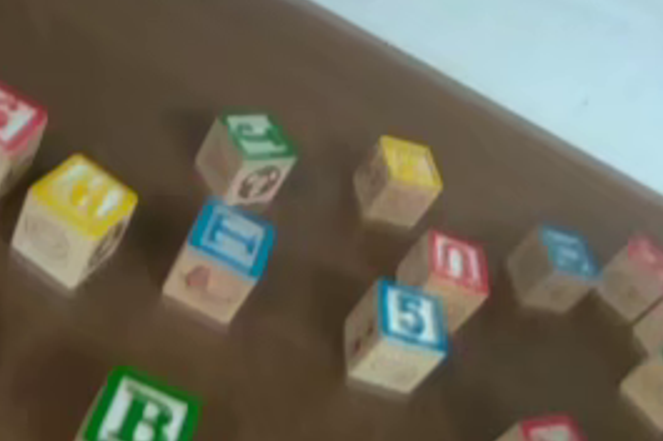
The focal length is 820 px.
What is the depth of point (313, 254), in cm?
37.8
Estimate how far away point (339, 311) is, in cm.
35.9
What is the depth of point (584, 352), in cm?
41.7
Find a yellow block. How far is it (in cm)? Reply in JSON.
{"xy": [83, 191], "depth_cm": 29.9}
